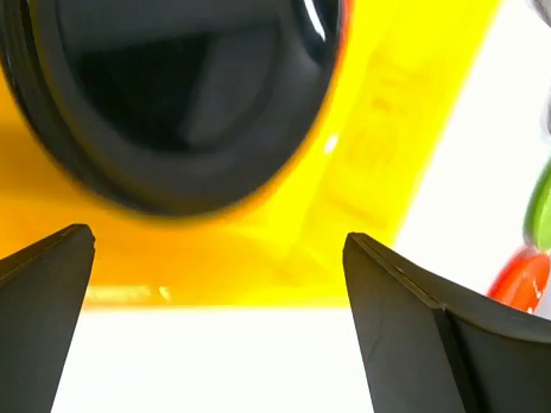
Q1. What's the distance between the spot at (132, 196) and the black plate @ (175, 39), in cm?
A1. 5.5 centimetres

Q2. What's the 3D distance the spot at (65, 207) to the spot at (362, 285), in cm?
A2. 13.1 centimetres

Q3. Measure how far the spot at (510, 77) and the spot at (343, 252) are from each other. Give it in cm.
A3. 34.0 centimetres

Q4. Along the viewing direction, how far away is the black plate @ (175, 39), in cm?
A4. 15.1 centimetres

Q5. the depth at the spot at (343, 252), in cm?
A5. 15.3 centimetres

Q6. From the camera, how far is the spot at (362, 285), in cm?
A6. 13.0 centimetres

Q7. Let me know the depth of the spot at (65, 207). Give it in cm.
A7. 19.2 centimetres

